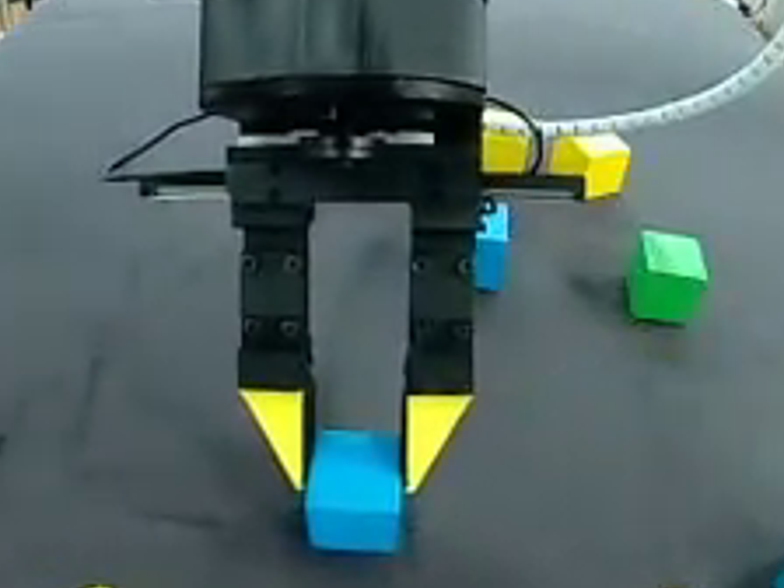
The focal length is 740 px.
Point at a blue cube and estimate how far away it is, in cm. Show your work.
Location: (355, 495)
Edge pixels: (355, 432), (355, 551)
Size in the image = 551 - 432 = 119 px
Real size ≈ 3.9 cm
Depth = focal length · real size / size in the image = 740 · 3.9 / 119 = 24.3 cm
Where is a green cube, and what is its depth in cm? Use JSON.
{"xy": [673, 267], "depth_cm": 31.4}
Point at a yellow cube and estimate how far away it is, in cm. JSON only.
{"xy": [603, 159], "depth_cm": 37.7}
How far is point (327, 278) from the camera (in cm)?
34.0
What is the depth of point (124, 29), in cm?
53.0
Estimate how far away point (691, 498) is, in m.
0.266
